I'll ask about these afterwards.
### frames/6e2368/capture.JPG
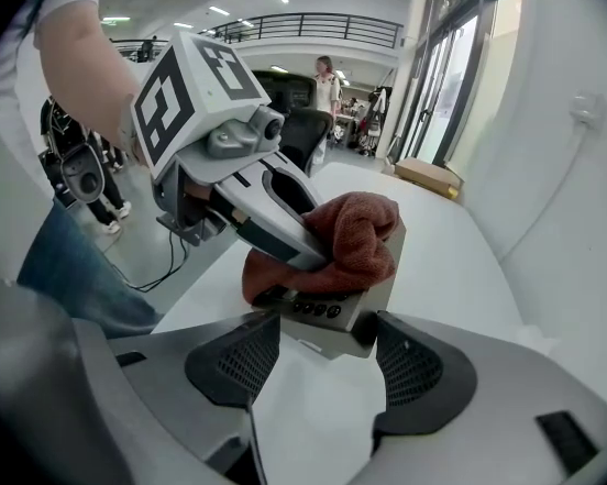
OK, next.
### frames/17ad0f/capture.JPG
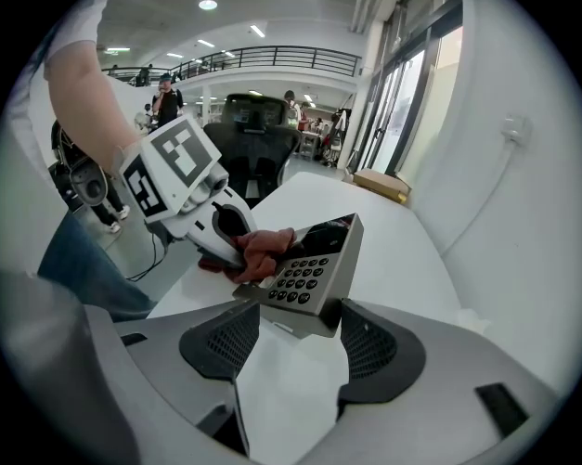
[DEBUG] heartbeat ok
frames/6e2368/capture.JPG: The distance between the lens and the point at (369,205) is four inches.
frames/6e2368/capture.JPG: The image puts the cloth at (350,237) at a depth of four inches.
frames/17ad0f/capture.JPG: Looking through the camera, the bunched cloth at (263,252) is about six inches away.
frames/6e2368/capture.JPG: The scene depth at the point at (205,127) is four inches.
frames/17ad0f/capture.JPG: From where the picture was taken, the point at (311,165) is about one hundred thirty-one inches away.
